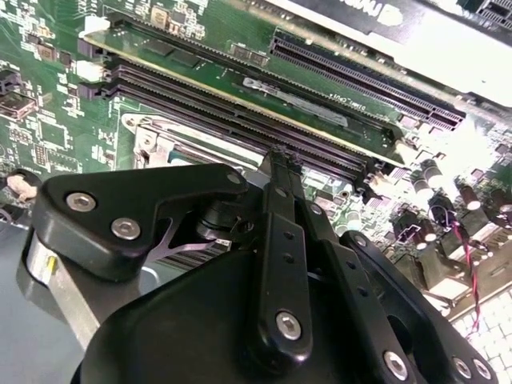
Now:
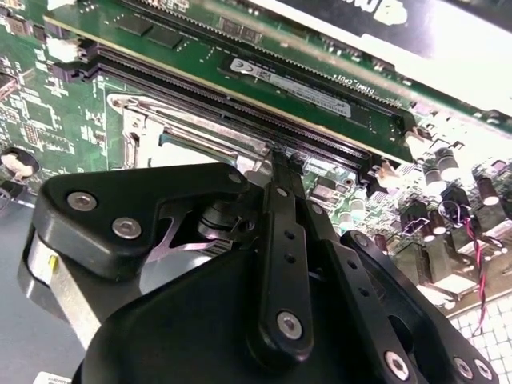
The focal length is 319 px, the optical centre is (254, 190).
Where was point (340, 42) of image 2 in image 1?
[351, 41]
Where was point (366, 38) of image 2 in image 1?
[372, 36]
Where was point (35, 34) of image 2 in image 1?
[61, 60]
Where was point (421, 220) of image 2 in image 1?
[413, 227]
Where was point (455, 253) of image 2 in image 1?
[446, 259]
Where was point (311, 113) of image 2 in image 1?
[313, 121]
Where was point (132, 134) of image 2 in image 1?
[142, 152]
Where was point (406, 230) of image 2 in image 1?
[399, 239]
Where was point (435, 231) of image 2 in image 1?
[426, 238]
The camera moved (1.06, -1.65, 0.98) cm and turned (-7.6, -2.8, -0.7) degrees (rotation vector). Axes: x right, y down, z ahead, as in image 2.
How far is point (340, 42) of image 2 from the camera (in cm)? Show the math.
Same point in image 1: (351, 41)
Lens distortion: small
Corrected for the turn = (351, 41) rotated by (7.6, 2.8, 0.7) degrees = (379, -16)
Disparity in y = -16 - 42 = -58 px
Pixels from centre = -16 - 190 = -206 px
Depth = (focal length * move down - pixels from centre * move ahead) / disparity = (319 * (-1.65) - (-206) * 0.98) / (-58) = (-526.35 - (-201.88)) / (-58) = -324.47 / (-58) = 5.6 cm
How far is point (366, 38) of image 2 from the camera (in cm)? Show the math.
Same point in image 1: (372, 36)
Lens distortion: small
Corrected for the turn = (372, 36) rotated by (7.6, 2.8, 0.7) degrees = (403, -22)
Disparity in y = -22 - 38 = -60 px
Pixels from centre = -22 - 190 = -212 px
Depth = (focal length * move down - pixels from centre * move ahead) / disparity = (319 * (-1.65) - (-212) * 0.98) / (-60) = (-526.35 - (-207.76)) / (-60) = -318.59 / (-60) = 5.3 cm
